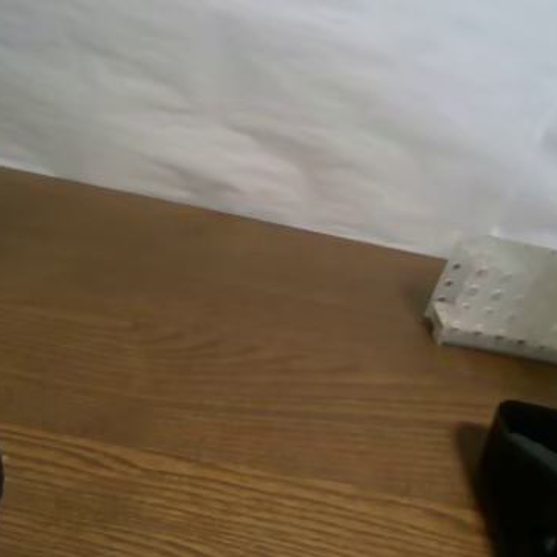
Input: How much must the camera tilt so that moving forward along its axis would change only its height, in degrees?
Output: 61°
